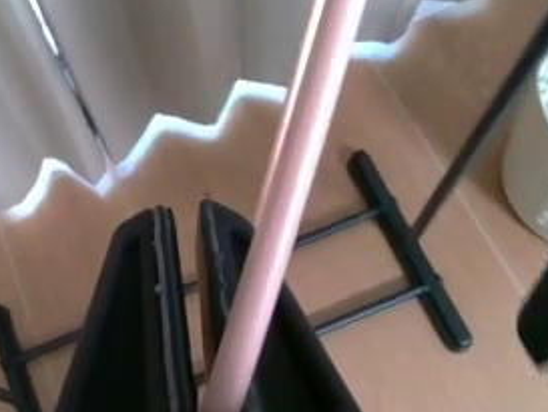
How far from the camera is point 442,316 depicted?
119.0cm

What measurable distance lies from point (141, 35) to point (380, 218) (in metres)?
0.55

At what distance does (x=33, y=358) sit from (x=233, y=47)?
0.68 m

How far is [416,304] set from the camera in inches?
48.32

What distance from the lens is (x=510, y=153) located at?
48.62 inches

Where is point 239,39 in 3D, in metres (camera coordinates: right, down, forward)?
(-0.068, -0.303, 1.235)

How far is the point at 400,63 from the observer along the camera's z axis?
142.5cm

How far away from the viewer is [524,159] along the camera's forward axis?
1.17 metres

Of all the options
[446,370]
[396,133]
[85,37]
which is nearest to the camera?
[85,37]

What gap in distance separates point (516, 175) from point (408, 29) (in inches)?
16.18

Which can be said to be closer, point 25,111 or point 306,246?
point 25,111

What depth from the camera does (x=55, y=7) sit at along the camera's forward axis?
32.99 inches

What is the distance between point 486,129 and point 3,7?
0.60m

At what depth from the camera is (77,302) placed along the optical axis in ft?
3.93

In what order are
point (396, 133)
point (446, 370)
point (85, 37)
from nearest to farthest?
point (85, 37)
point (446, 370)
point (396, 133)

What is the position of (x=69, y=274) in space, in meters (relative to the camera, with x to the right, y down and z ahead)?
(-0.397, 0.131, 1.225)

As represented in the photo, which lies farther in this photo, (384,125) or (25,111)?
(384,125)

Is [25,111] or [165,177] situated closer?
[25,111]

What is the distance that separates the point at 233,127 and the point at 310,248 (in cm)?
29.7

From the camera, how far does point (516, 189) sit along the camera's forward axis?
124.4 cm

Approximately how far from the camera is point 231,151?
1337 millimetres

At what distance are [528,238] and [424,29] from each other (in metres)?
0.48

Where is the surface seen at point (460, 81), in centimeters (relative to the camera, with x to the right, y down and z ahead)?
(35.2, -24.1, 140.9)
